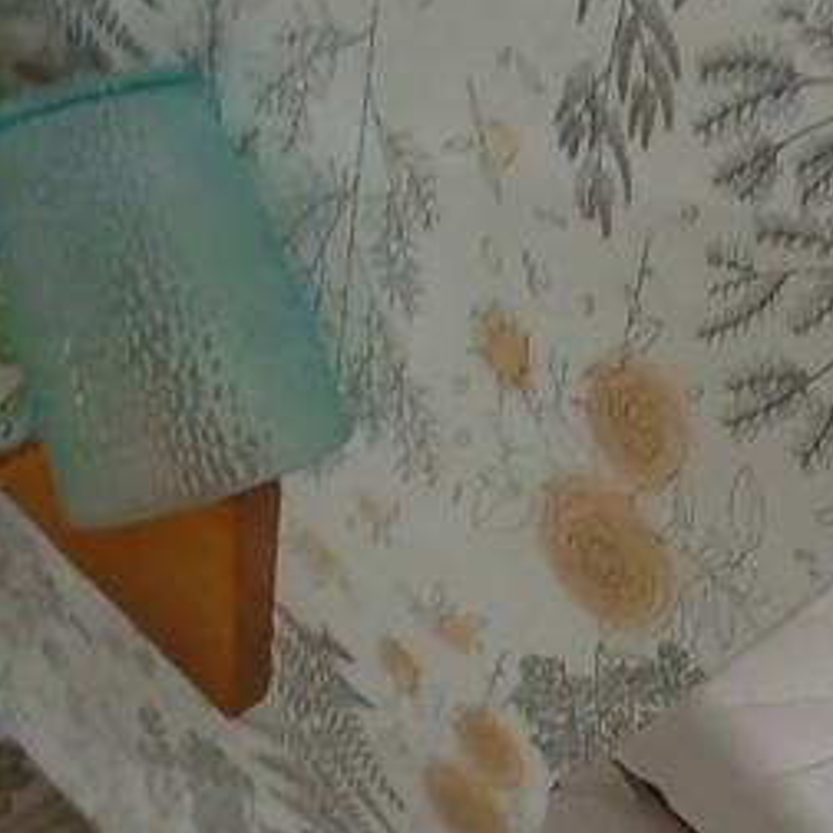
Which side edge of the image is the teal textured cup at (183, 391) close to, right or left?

Left.

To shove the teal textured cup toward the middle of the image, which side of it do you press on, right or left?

Left.

